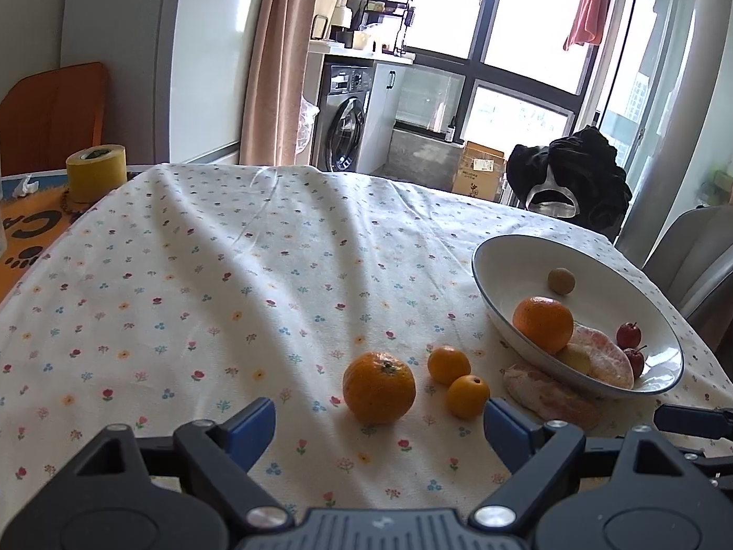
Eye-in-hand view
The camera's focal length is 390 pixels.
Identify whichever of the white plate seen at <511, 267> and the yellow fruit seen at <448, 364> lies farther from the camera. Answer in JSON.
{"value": "white plate"}

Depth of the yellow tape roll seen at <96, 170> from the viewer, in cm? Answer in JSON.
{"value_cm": 33.9}

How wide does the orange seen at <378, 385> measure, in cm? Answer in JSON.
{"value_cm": 3.8}

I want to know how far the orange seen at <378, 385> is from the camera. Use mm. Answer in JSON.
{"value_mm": 195}

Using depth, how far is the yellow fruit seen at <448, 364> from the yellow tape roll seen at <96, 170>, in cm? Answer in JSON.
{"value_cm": 43.1}

